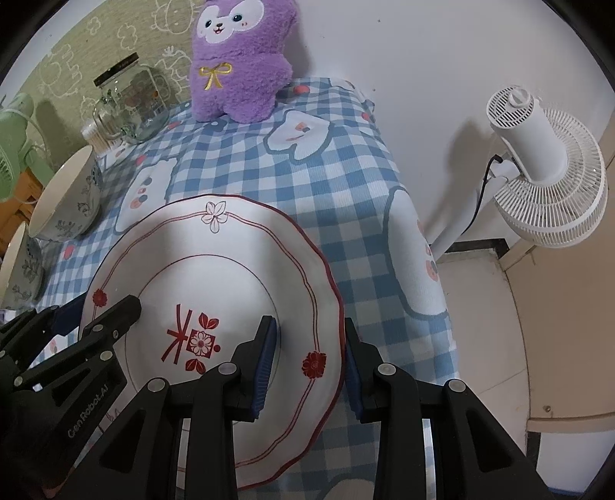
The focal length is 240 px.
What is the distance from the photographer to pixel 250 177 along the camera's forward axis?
0.631 ft

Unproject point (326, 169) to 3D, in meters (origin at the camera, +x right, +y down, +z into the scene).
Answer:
(0.018, -0.079, 0.186)

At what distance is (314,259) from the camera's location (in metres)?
0.117

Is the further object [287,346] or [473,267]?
[473,267]

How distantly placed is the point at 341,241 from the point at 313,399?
0.103 metres

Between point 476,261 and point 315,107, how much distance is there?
1.041 m

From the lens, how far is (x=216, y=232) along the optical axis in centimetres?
14.5

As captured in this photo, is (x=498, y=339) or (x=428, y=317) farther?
(x=498, y=339)

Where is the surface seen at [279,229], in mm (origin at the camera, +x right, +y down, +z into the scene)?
(-14, -19, 128)

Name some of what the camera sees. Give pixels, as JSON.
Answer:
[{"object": "white fan", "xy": [538, 161]}]

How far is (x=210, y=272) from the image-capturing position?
14.5cm

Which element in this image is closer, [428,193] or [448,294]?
[428,193]

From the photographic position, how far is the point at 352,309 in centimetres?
13.9

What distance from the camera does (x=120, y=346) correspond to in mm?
122

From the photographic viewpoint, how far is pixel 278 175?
0.622 feet

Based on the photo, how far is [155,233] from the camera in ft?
0.468

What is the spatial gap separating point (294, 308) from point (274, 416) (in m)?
0.058

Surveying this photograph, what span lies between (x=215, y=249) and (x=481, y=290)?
3.616 feet
